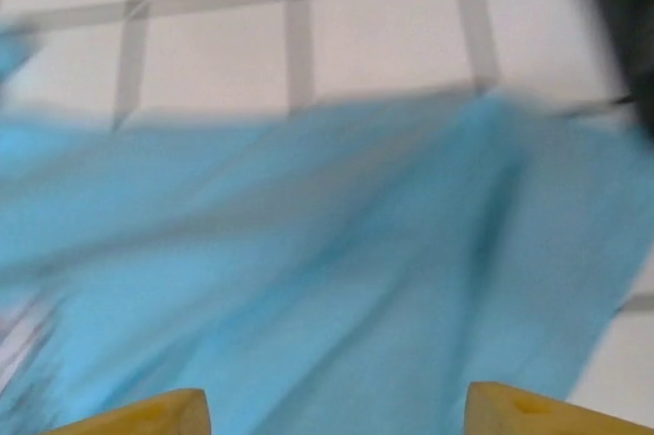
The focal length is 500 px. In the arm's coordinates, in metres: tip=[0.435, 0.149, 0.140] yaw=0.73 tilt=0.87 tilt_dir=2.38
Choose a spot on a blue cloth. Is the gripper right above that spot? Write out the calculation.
Blue cloth: at (327, 268)
Where the gripper would land: (363, 426)
Error right in the picture ≈ -0.013 m
Error up in the picture ≈ 0.071 m
Picture right, in the arm's axes = (cos(yaw), sin(yaw)) = (cos(0.73), sin(0.73)) = (0.745, 0.667)
Picture up, in the arm's axes = (-sin(yaw), cos(yaw)) = (-0.667, 0.745)
Move = error right × picture right + error up × picture up = -0.013 × (0.745, 0.667) + 0.071 × (-0.667, 0.745) = (-0.057, 0.044) m
Target = tip + move = (0.435, 0.149) + (-0.057, 0.044) = (0.378, 0.193) m
Length of the move = √((-0.057)² + 0.044²) = 0.072 m
Lined up (within 0.02 m)? 0.072 ≥ 0.02, so no
